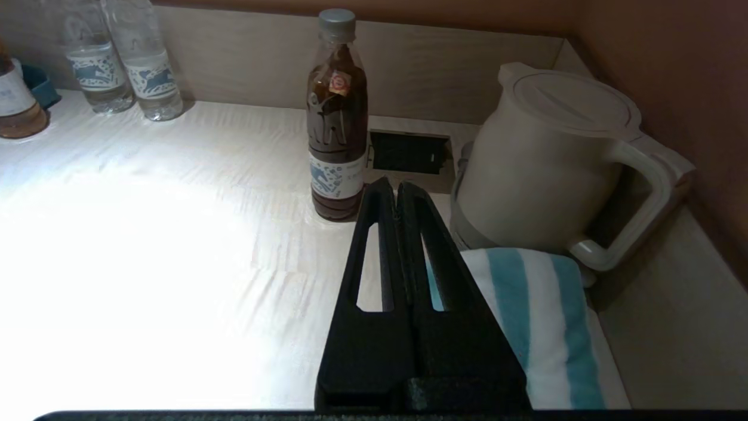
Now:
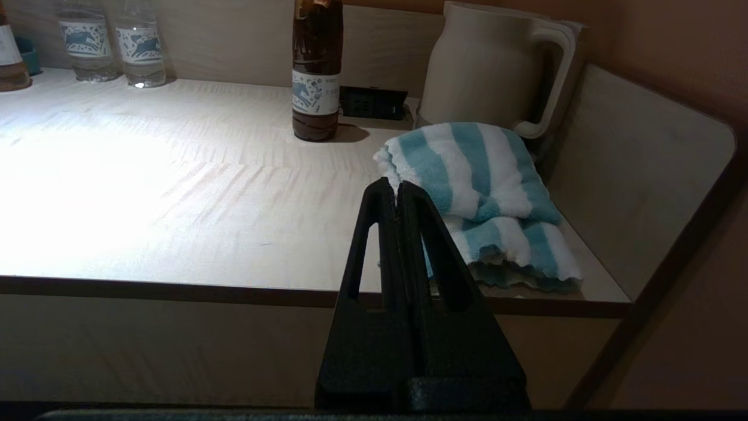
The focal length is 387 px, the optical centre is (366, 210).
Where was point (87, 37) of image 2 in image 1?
[96, 71]
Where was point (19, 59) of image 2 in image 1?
[31, 102]
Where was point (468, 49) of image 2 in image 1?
[522, 161]
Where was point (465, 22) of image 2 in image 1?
[520, 127]
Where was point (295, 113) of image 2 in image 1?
[314, 193]
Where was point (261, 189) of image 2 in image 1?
[270, 313]
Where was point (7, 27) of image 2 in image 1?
[13, 73]
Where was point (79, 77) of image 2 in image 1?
[94, 108]
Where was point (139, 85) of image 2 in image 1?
[155, 117]
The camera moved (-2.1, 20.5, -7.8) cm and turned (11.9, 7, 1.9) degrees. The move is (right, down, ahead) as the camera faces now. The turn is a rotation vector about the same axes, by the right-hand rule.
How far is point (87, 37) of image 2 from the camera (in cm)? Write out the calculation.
Match in image 1: (96, 71)
Lens distortion: small
Corrected for the turn = (96, 71) rotated by (-11.9, -7, -1.9) degrees = (32, 158)
Disparity in y = 158 − 37 = 121 px
Pixels from centre = 158 − 210 = -52 px
Depth = (focal length × move down − pixels from centre × move ahead) / disparity = (387 × 20.5 − (-52) × (-7.8)) / 121 = (7933.5 − 405.6) / 121 = 7527.9 / 121 = 62.2 cm
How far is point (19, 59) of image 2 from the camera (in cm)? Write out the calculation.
Match in image 1: (31, 102)
Lens distortion: small
Corrected for the turn = (31, 102) rotated by (-11.9, -7, -1.9) degrees = (-50, 190)
Disparity in y = 190 − 59 = 131 px
Pixels from centre = 190 − 210 = -20 px
Depth = (focal length × move down − pixels from centre × move ahead) / disparity = (387 × 20.5 − (-20) × (-7.8)) / 131 = (7933.5 − 156) / 131 = 7777.5 / 131 = 59.4 cm
